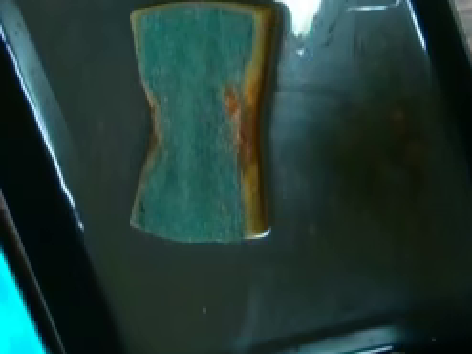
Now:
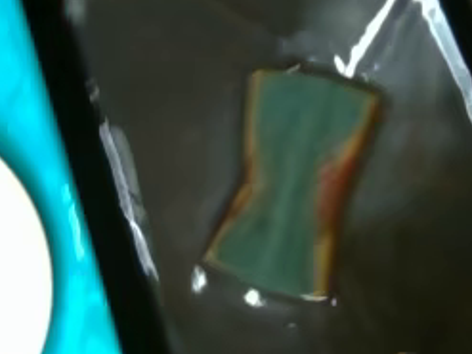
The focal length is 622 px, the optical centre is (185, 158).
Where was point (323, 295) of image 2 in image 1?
[258, 233]
